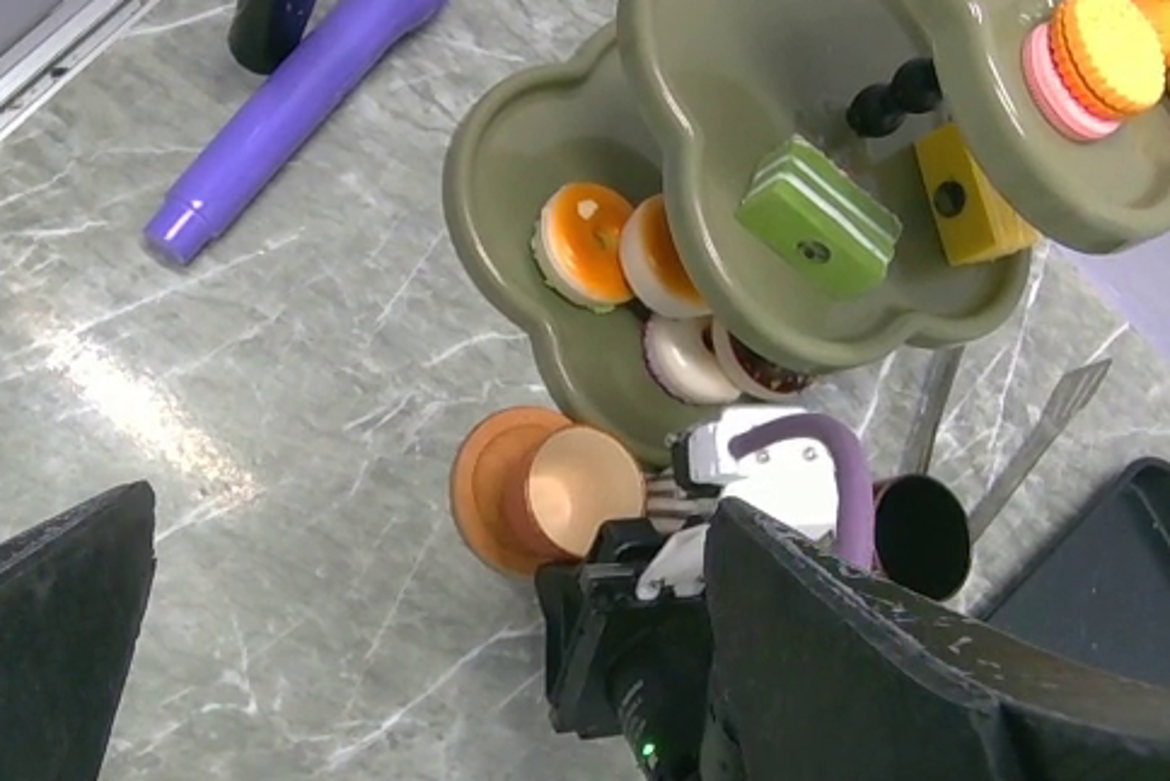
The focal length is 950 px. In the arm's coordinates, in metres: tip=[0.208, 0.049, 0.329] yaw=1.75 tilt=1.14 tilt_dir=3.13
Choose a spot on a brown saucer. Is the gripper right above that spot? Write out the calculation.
Brown saucer: at (499, 448)
Where the gripper would land: (195, 579)
Offset right in the picture ≈ 0.148 m
Offset up in the picture ≈ 0.071 m
Picture right, in the arm's axes = (cos(yaw), sin(yaw)) = (cos(1.75), sin(1.75)) = (-0.178, 0.984)
Picture up, in the arm's axes = (-sin(yaw), cos(yaw)) = (-0.984, -0.178)
Move = offset right · picture right + offset up · picture up = 0.148 · (-0.178, 0.984) + 0.071 · (-0.984, -0.178) = (-0.096, 0.133) m
New position = tip + move = (0.208, 0.049) + (-0.096, 0.133) = (0.112, 0.182) m
Distance to move = √((-0.096)² + 0.133²) = 0.164 m
Lined up (within 0.02 m)? 0.164 ≥ 0.02, so no
